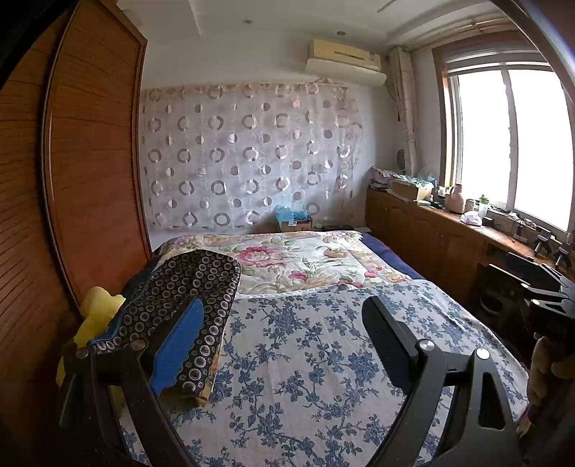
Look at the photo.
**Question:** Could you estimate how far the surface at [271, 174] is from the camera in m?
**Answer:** 2.15

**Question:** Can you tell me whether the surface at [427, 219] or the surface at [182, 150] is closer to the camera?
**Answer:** surface at [427, 219]

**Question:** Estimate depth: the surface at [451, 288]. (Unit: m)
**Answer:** 1.32

